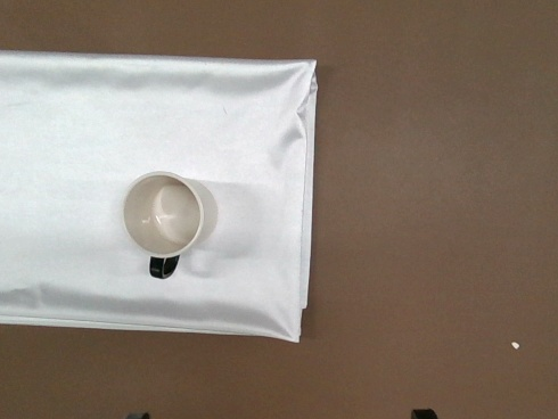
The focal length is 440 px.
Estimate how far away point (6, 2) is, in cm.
54.8
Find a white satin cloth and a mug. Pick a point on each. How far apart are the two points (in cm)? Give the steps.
White satin cloth: pixel (52, 134), depth ≈ 56.3 cm
Mug: pixel (169, 210), depth ≈ 56.9 cm
Offset across the image ≈ 17.7 cm
Depth offset = 56.9 - 56.3 = 0.6 cm
Distance = √(offset across the image² + depth offset²) = √(17.7² + 0.6²) = 17.7 cm
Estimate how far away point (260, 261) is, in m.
0.571
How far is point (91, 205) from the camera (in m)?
0.572
